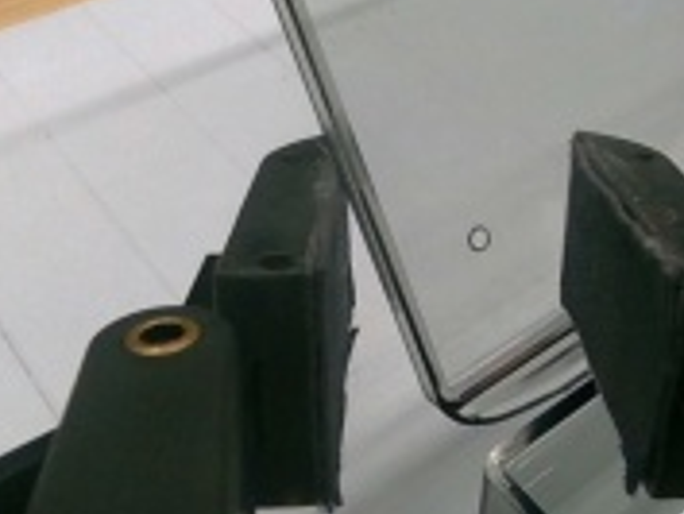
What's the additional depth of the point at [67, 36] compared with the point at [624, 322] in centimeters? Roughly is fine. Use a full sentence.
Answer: Along the viewing axis, the point at [67, 36] lies beyond the point at [624, 322] by 15cm.
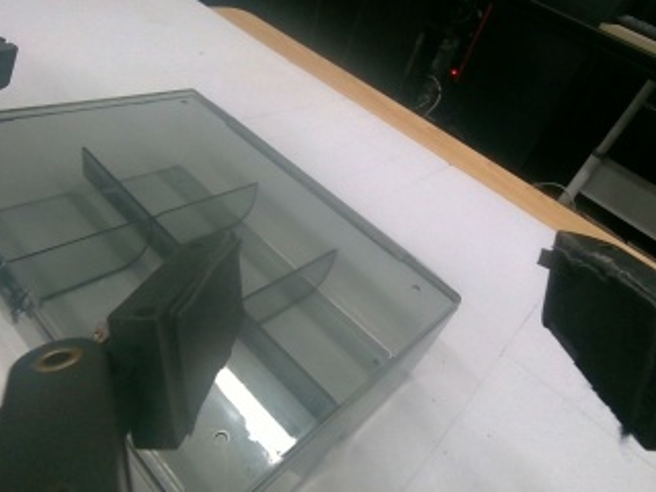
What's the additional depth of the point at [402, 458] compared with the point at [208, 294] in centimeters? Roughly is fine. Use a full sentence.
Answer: Along the viewing axis, the point at [402, 458] lies beyond the point at [208, 294] by 9cm.
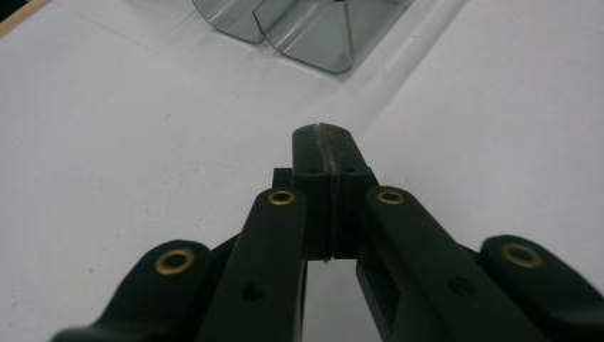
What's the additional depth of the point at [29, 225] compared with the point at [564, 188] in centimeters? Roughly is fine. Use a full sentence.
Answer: Along the viewing axis, the point at [29, 225] lies beyond the point at [564, 188] by 5cm.
